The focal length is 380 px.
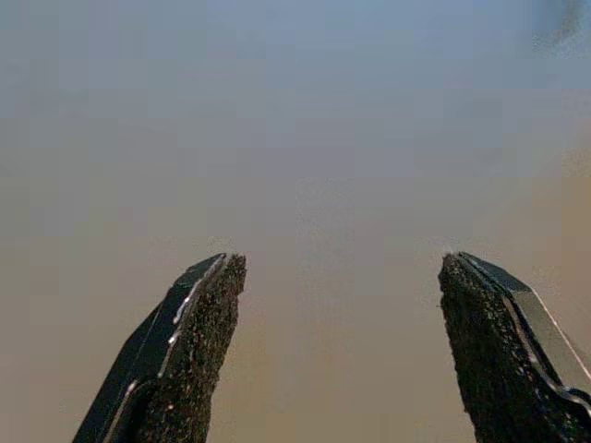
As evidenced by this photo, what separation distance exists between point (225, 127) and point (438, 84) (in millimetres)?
146

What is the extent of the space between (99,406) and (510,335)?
0.252ft

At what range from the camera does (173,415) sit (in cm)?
7.1

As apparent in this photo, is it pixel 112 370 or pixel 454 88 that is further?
pixel 454 88

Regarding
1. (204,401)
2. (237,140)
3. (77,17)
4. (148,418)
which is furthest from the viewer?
(237,140)

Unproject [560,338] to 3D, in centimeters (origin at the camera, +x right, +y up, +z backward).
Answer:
(4.9, -2.1, -7.0)

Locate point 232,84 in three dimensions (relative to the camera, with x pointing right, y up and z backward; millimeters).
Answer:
(-40, 86, -233)

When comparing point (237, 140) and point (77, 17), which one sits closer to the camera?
point (77, 17)

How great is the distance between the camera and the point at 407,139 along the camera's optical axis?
0.274 metres

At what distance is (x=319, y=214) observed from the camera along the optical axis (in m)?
0.293

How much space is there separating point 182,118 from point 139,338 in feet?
0.627

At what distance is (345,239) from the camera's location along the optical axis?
0.309m

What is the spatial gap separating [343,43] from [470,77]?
95 millimetres

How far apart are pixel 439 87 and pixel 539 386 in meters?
0.234

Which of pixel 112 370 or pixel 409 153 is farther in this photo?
pixel 409 153

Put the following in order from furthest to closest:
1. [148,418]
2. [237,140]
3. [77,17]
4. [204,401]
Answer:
[237,140] → [77,17] → [204,401] → [148,418]

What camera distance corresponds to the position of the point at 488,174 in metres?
0.304

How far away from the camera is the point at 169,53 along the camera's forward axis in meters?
0.218

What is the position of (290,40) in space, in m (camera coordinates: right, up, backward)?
(-0.004, 0.110, -0.225)

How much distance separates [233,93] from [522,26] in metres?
0.193

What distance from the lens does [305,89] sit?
242 mm

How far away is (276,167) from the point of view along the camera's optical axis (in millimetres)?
267

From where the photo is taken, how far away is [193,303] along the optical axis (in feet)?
0.265
